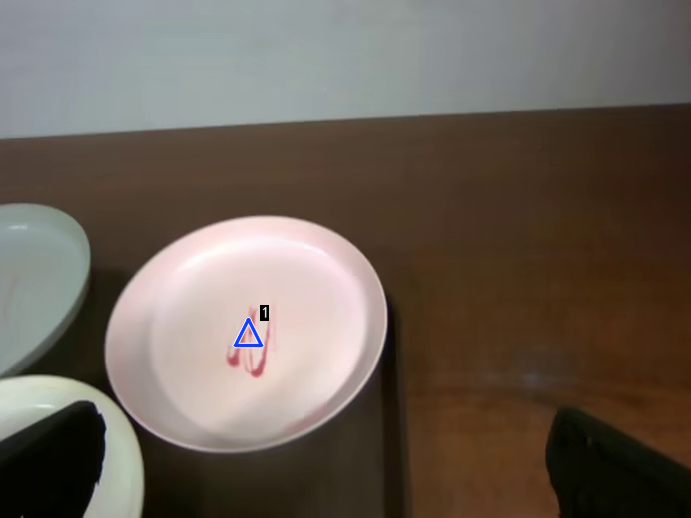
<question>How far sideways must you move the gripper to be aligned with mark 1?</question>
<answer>0.053 m left.</answer>
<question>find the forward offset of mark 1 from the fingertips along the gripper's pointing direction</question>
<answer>0.204 m.</answer>
